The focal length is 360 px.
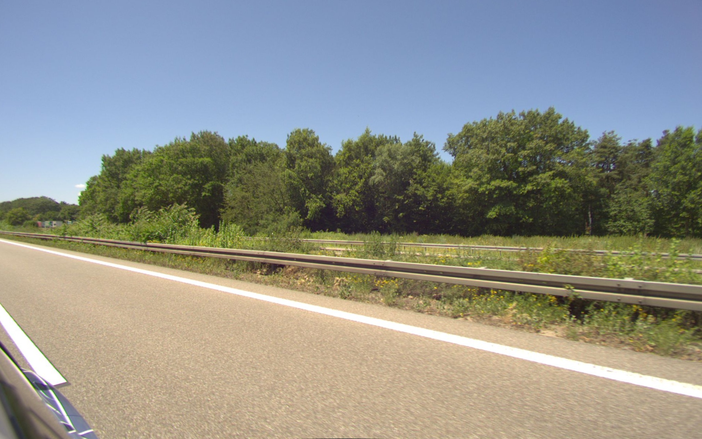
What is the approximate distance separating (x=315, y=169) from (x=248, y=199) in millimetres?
11784

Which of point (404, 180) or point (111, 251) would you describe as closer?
point (111, 251)

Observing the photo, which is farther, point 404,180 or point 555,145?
point 404,180

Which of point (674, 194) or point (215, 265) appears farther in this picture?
point (674, 194)

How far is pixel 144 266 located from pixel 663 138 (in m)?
70.6

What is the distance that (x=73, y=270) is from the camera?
38.2 ft

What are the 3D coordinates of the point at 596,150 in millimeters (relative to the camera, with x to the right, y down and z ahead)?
(39082, -10297, 56758)

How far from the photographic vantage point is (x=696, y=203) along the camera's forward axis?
148 ft

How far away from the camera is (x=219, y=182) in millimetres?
62384

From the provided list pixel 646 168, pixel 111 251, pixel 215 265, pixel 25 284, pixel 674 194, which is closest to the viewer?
pixel 25 284

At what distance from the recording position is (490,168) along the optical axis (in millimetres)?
54420

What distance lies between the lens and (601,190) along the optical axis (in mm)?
53913

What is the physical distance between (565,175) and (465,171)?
13197 mm

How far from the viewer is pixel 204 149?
60.0 metres

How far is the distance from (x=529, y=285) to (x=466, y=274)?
1007mm

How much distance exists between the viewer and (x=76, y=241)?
72.7 ft

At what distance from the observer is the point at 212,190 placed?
61.6 metres

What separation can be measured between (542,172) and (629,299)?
5307cm

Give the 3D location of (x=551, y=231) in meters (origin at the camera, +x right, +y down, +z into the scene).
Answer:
(28.55, 1.71, 50.56)

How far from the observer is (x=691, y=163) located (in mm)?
45521

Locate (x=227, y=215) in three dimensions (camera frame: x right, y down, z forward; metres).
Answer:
(-18.19, -0.46, 56.11)

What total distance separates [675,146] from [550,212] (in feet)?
58.4

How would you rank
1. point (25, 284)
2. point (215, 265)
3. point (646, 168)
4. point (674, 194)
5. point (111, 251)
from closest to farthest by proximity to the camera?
point (25, 284), point (215, 265), point (111, 251), point (674, 194), point (646, 168)
